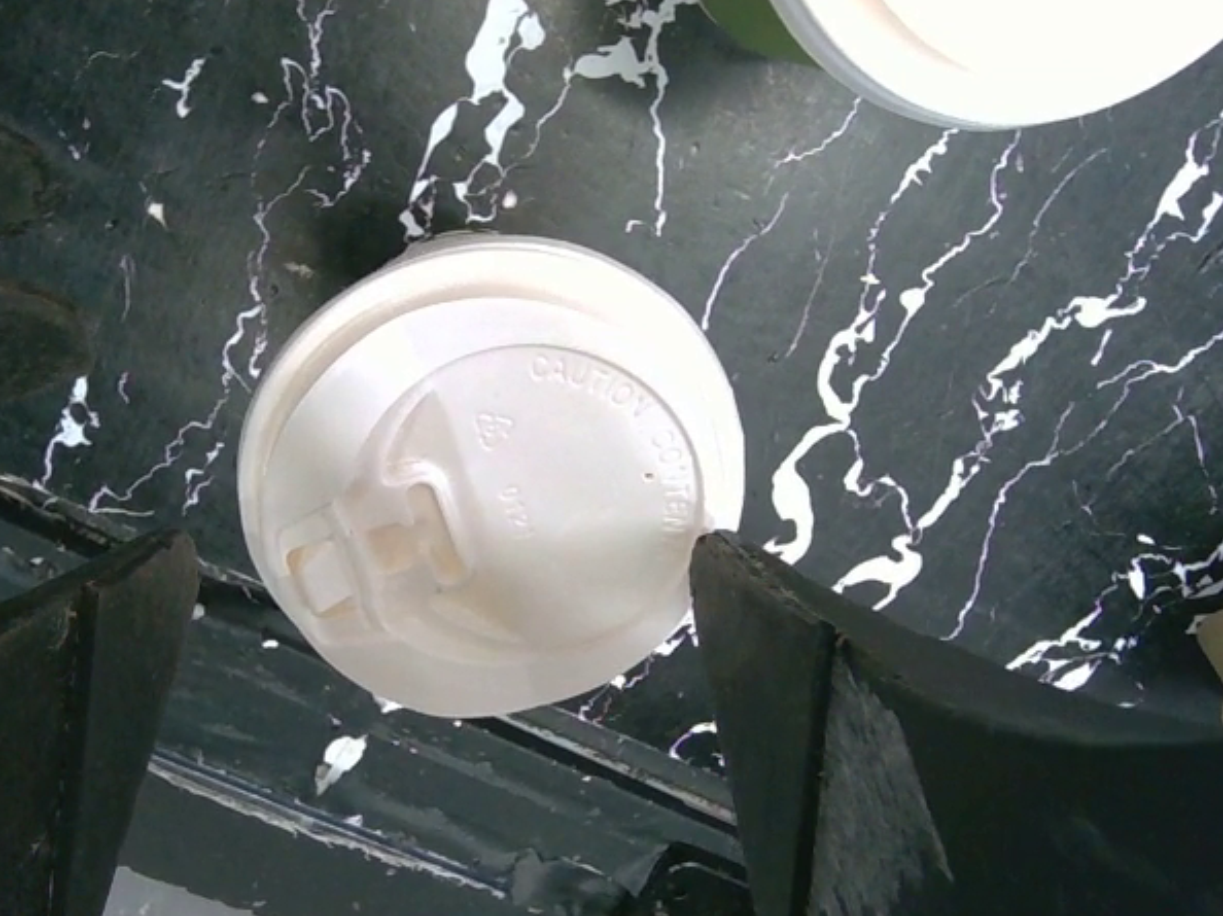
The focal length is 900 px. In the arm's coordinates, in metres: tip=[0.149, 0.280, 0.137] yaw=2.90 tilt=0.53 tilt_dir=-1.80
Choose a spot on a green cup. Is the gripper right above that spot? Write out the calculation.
Green cup: pixel (1030, 3)
Where the gripper would land: (436, 547)
Gap right in the image ~ 0.087 m
Gap up in the image ~ 0.083 m
Image right, in the arm's axes = (cos(yaw), sin(yaw)) = (cos(2.90), sin(2.90)) = (-0.971, 0.239)
Image up, in the arm's axes = (-sin(yaw), cos(yaw)) = (-0.239, -0.971)
Move = gap right * image right + gap up * image up = 0.087 * (-0.971, 0.239) + 0.083 * (-0.239, -0.971) = (-0.104, -0.060) m
Target = tip + move = (0.149, 0.280) + (-0.104, -0.060) = (0.045, 0.220) m
Distance to move = sqrt((-0.104)**2 + (-0.060)**2) = 0.120 m
Lined up (within 0.02 m)? 0.120 >= 0.02, so no
